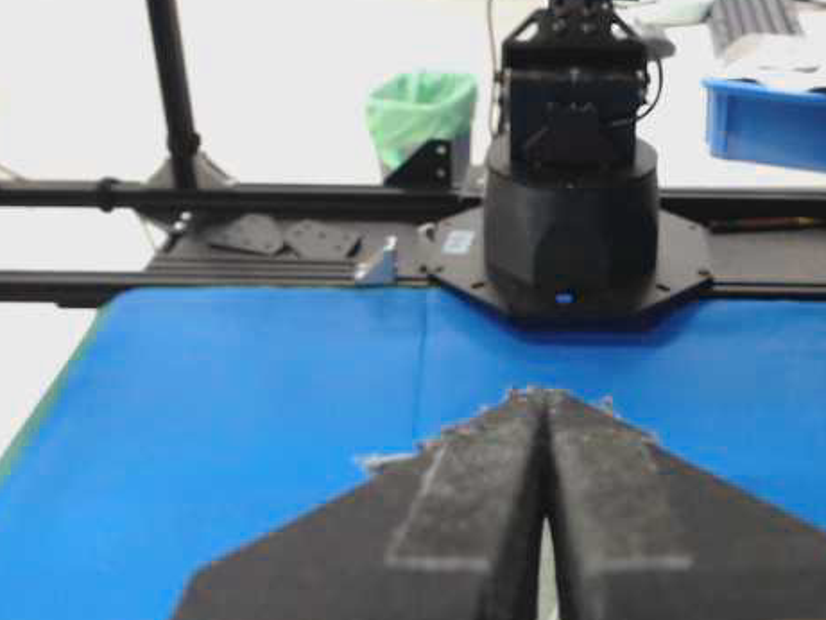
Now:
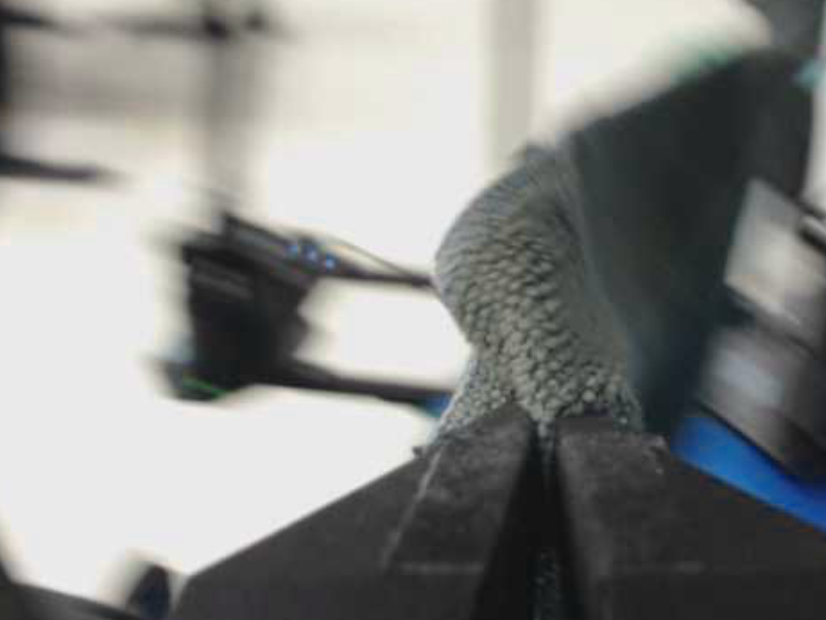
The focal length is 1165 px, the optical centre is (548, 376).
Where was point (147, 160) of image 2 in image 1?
out of view
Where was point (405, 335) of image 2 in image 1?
[85, 245]
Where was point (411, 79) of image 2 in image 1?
[115, 56]
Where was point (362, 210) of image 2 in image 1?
[48, 154]
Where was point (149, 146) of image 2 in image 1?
out of view
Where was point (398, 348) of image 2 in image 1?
[75, 256]
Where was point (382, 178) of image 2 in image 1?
[74, 129]
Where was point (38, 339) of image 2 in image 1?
out of view
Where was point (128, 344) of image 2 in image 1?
out of view
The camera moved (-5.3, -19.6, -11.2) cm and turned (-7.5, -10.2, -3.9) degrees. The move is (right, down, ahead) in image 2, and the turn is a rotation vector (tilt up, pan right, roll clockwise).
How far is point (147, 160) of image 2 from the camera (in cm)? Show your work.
Match in image 1: out of view, so can't triangulate
Depth ≈ 128.5 cm
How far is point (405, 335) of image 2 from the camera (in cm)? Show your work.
Match in image 1: (85, 245)
Lens distortion: small
Corrected for the turn = (85, 245) rotated by (7.5, 10.2, 3.9) degrees = (318, 74)
Shift in y = 74 - 335 = -261 px
Pixels from centre = 74 - 376 = -302 px
Depth = (focal length * move down - pixels from centre * move ahead) / shift = (1165 * (-19.6) - (-302) * (-11.2)) / (-261) = (-22834 - 3382.4) / (-261) = -26216.4 / (-261) = 100.4 cm
